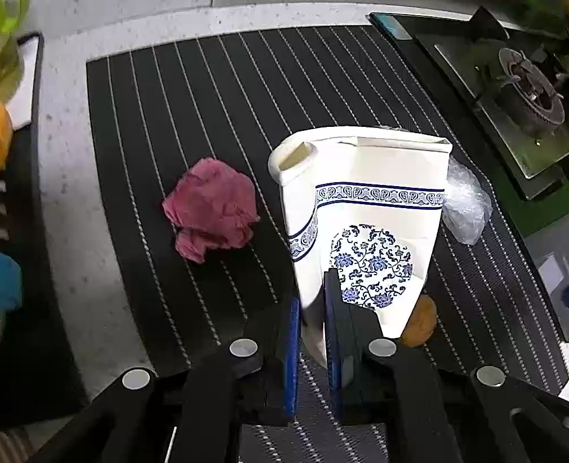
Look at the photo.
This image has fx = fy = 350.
Query: What distance separates the striped black mat @ (196, 107) from the crumpled pink paper @ (211, 208)? Use centimeters. Roughly is fine.
Result: 10 cm
Query: For this image, determine the depth of the crumpled pink paper @ (211, 208). Use centimeters. Roughly is fine.
Result: 18 cm
Query: Verify: the crushed white paper cup @ (365, 220) has smaller depth from the camera than the striped black mat @ (196, 107). True or false?
Result: True
Query: how far away is the spot at pixel (151, 149) from the camera in this shot
Use centimeters. Roughly is fine.
Result: 22 cm
Query: How far is the crushed white paper cup @ (365, 220) located from the spot at pixel (564, 47)? Use centimeters. Roughly is fine.
Result: 78 cm
Query: What's the camera's distance to the spot at pixel (214, 71)? Use centimeters. Roughly is fine.
Result: 25 cm
